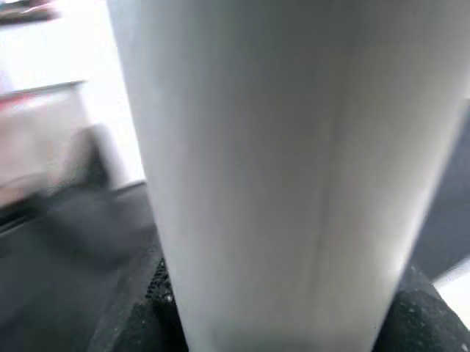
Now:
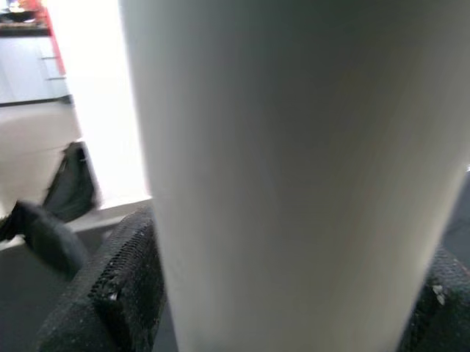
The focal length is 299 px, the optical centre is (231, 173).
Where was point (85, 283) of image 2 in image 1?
on the gripper
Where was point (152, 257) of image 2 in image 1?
on the gripper
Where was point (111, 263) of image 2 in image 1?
on the gripper
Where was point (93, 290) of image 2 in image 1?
on the gripper
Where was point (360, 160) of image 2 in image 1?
out of view
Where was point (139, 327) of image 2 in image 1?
on the gripper
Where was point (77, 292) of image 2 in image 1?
on the gripper
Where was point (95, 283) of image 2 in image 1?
on the gripper
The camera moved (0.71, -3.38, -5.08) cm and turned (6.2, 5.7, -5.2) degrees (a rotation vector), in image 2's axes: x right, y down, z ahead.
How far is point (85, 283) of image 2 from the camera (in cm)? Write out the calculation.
In image 1: it moves with the camera, so can't triangulate
Depth by eye ~ 6.1 cm
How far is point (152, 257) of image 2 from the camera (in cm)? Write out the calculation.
In image 1: it moves with the camera, so can't triangulate
Depth by eye ~ 7.0 cm
